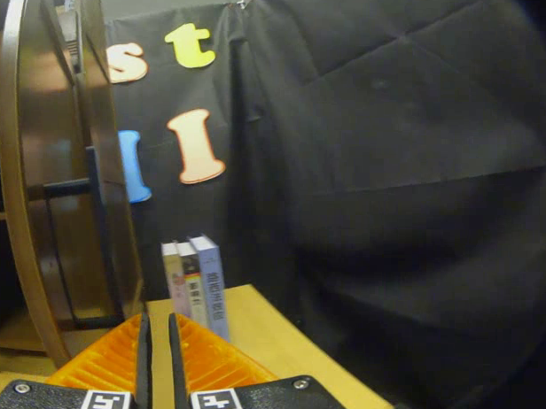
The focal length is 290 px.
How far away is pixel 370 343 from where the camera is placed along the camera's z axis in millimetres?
629

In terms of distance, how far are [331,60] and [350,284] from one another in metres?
0.647

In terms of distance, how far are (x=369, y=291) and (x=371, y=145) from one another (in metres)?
0.381

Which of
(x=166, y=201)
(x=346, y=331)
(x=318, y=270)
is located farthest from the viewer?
(x=166, y=201)

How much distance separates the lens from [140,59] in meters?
0.968

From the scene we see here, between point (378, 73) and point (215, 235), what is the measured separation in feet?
2.581

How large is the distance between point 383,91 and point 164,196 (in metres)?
0.812

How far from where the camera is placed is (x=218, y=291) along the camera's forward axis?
45.9cm

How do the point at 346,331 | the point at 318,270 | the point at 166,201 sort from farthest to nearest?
the point at 166,201, the point at 318,270, the point at 346,331

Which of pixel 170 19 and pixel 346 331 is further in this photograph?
pixel 170 19

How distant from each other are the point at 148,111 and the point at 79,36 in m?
0.720

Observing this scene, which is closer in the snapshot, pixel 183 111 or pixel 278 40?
pixel 278 40

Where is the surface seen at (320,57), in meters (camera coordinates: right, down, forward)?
(0.169, -0.437, 0.689)

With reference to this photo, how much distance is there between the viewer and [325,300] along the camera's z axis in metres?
0.822

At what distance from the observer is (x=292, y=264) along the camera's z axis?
97.9 centimetres

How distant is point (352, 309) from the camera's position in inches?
27.69

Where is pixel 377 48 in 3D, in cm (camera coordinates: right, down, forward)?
(27.9, -37.1, 52.9)

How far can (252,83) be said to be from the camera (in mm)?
980

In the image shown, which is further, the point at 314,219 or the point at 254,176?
the point at 254,176

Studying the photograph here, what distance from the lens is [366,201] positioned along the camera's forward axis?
65.4 centimetres

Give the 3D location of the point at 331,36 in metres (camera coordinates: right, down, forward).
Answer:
(0.204, -0.478, 0.631)

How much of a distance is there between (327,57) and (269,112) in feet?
1.094

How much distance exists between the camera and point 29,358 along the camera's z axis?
324 millimetres
